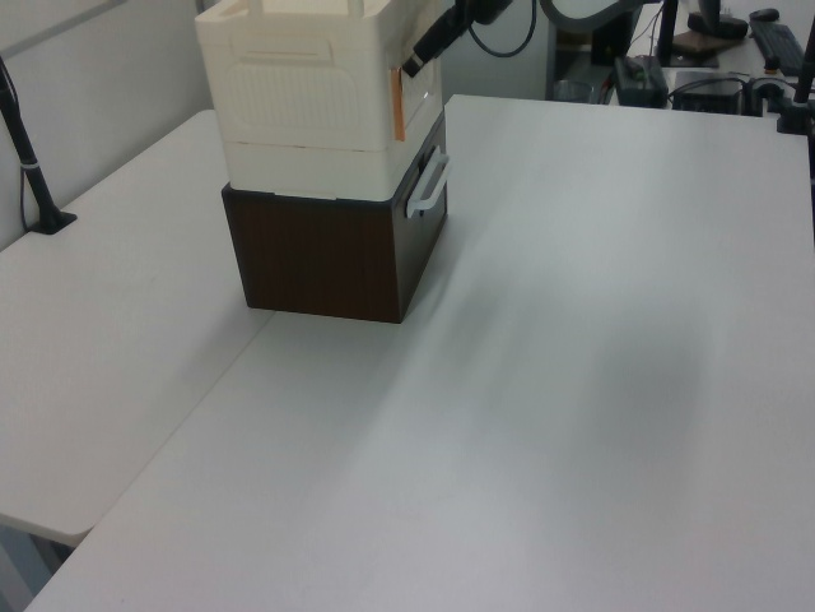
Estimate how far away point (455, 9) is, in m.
1.011
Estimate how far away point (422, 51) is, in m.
1.024
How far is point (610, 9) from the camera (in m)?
0.853
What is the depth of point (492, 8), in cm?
100.0
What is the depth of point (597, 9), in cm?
85.3
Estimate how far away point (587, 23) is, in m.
0.871
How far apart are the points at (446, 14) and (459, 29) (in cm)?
2.6
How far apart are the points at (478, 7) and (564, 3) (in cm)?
17.0
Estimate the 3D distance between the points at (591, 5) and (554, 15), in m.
0.046
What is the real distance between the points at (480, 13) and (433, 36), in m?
0.067
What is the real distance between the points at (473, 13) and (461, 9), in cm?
1.6
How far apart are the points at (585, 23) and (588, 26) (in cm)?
0.7
